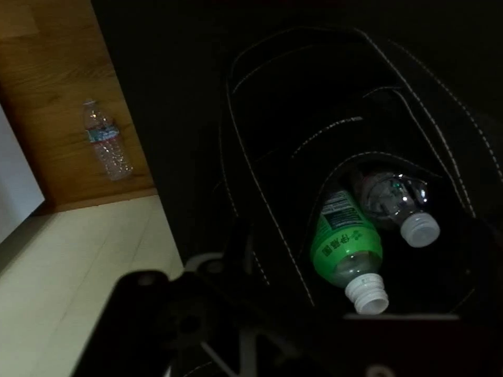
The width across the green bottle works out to 6 centimeters.
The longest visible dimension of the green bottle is 10 centimeters.
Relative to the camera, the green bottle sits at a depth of 31 centimeters.
